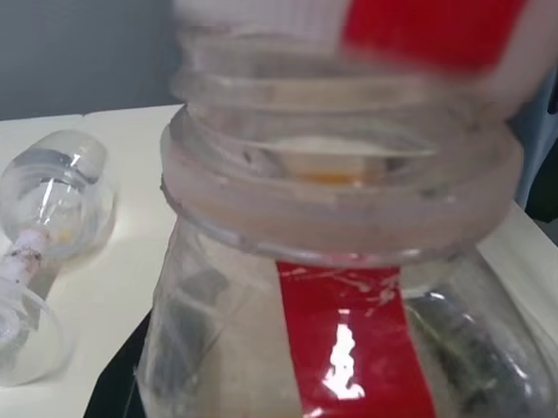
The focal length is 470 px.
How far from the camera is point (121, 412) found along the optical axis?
6.1cm

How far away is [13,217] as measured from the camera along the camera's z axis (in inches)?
11.94

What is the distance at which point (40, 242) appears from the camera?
290 mm

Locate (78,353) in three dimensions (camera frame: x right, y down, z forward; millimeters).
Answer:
(-100, 72, 226)

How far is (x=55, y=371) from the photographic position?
8.60 inches

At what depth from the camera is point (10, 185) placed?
322mm

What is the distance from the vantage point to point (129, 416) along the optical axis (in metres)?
0.061

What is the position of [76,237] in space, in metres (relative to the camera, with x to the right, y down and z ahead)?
(-0.136, 0.019, 0.309)

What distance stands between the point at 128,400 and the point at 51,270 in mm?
254

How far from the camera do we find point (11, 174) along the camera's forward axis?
32.9 centimetres

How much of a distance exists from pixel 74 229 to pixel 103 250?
2.9 cm

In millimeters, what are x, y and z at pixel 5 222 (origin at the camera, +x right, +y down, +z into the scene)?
(-183, 9, 306)

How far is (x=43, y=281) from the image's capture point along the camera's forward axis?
0.276 m

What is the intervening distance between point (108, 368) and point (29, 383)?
0.183m

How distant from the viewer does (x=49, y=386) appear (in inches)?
8.35
